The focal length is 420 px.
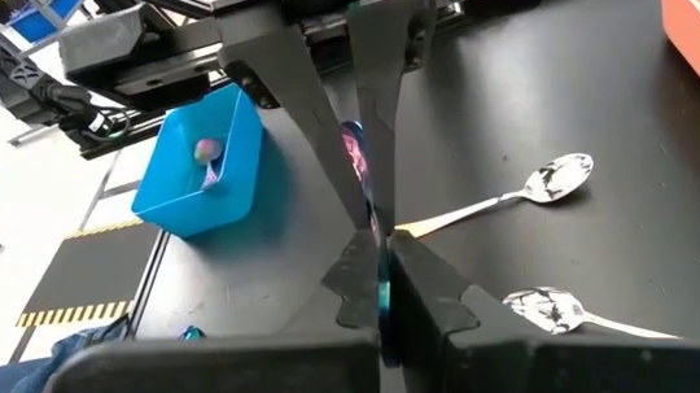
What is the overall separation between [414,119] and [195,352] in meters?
0.450

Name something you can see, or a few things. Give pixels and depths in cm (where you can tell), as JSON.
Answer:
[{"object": "silver spoon", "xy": [563, 304], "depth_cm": 28.6}, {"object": "orange-handled spoon", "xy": [558, 179], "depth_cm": 33.0}, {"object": "handle", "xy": [381, 293]}]

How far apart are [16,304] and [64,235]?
40.1 cm

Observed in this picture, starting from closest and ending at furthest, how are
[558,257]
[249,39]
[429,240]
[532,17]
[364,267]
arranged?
[364,267]
[249,39]
[558,257]
[429,240]
[532,17]

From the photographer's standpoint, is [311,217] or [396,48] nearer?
[396,48]

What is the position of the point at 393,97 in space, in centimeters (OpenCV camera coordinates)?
(1.4, -3.3, 14.0)

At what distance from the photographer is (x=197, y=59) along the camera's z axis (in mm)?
156

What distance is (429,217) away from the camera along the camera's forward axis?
38.0 centimetres

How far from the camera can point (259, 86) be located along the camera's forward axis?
156mm

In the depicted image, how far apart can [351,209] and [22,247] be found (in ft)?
9.720

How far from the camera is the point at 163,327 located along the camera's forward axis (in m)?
0.435

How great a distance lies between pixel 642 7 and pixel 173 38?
475 mm

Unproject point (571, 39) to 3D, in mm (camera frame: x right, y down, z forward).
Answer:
(233, -165, 441)

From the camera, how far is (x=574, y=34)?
44.4cm

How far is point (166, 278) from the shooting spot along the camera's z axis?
18.89 inches

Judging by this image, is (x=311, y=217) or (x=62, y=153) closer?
(x=311, y=217)

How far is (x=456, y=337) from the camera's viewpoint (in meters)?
0.061

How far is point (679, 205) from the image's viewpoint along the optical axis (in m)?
0.299
